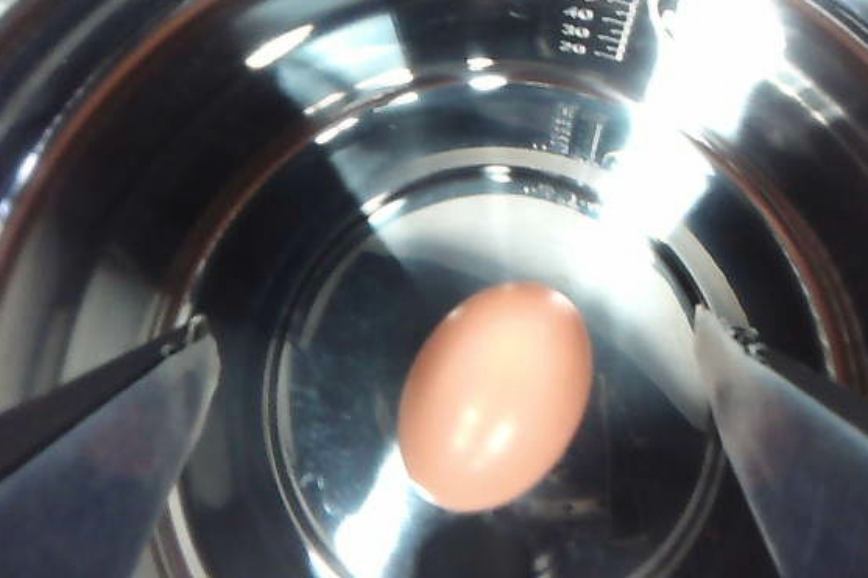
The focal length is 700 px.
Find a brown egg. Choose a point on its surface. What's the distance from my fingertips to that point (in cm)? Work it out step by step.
Where the fingertips would meet: pixel (462, 337), depth: about 13.4 cm
Brown egg: pixel (496, 394), depth: about 16.2 cm
Forward = object depth - fingertip depth = 16.2 - 13.4 = 2.8 cm
Right of the fingertips: about 0.8 cm
Down from the fingertips: about 1.9 cm
Distance = sqrt(forward^2 + right^2 + down^2) = sqrt(2.8^2 + 0.8^2 + 1.9^2) = 3.5 cm
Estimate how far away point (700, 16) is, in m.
0.175
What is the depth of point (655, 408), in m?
0.211
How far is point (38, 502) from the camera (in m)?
0.082
